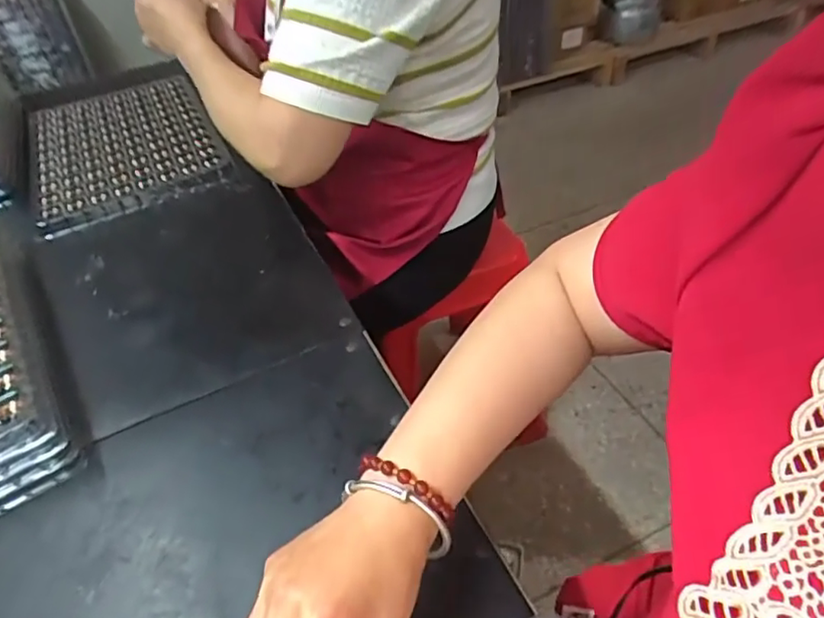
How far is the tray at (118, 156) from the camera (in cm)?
84.0
